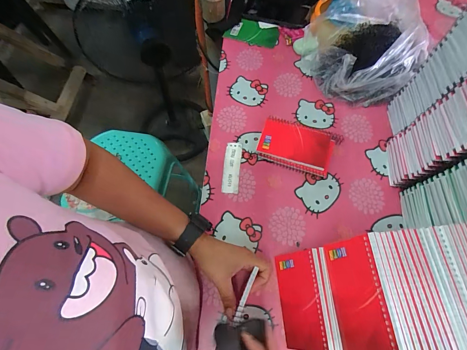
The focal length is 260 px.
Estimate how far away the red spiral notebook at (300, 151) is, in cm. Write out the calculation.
Edge pixels: (259, 137), (330, 157)
True size ≈ 14.5 cm
Apparent size = sqrt((330 - 259)^2 + (157 - 137)^2) = 74 px
Distance = focal length * true size / apparent size = 260 * 14.5 / 74 = 50.9 cm
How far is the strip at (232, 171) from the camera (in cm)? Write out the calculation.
Edge pixels: (234, 142), (229, 193)
True size ≈ 9.9 cm
Apparent size = sqrt((234 - 229)^2 + (193 - 142)^2) = 51 px
Distance = focal length * true size / apparent size = 260 * 9.9 / 51 = 50.5 cm
